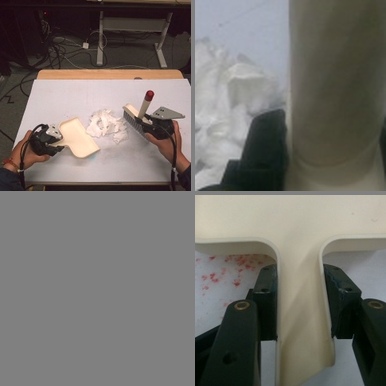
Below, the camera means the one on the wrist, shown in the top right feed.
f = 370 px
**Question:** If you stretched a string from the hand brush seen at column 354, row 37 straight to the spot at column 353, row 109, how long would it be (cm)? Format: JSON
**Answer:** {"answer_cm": 1.8}

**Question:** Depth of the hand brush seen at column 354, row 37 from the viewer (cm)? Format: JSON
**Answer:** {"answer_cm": 6.7}

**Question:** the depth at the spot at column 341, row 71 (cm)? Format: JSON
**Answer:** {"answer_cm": 7.2}

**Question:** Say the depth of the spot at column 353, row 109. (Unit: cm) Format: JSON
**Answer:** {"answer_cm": 7.9}

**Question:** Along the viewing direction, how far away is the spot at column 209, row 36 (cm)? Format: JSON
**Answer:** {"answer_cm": 32.5}

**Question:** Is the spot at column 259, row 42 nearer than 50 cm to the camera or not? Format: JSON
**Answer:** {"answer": true}

